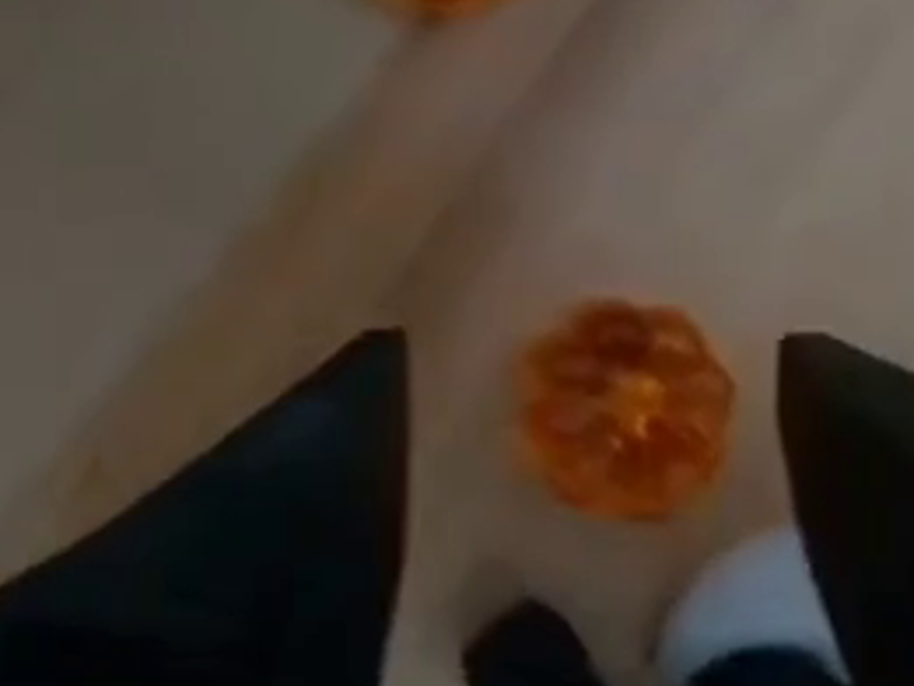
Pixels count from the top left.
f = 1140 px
1. What's the distance to the white ghost from the camera position, in millimetres? Digits only.
123
2. What's the distance to the orange pumpkin from the camera position, in millimetres? Digits only.
116
3. Determine whether the orange pumpkin is narrower than 50 mm. Return a boolean.
True
